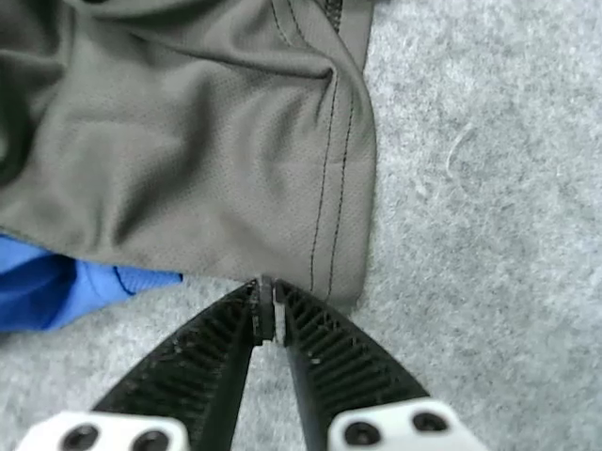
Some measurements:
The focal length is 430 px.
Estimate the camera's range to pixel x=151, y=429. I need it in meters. ~0.071 meters
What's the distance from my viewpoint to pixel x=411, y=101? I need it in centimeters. ~15.5 centimeters
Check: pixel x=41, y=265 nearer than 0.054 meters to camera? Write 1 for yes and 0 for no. 0
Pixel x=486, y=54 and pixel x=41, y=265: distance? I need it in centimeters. ~16.4 centimeters
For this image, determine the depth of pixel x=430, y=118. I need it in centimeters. ~15.5 centimeters
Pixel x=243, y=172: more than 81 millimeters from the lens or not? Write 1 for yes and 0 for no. 1
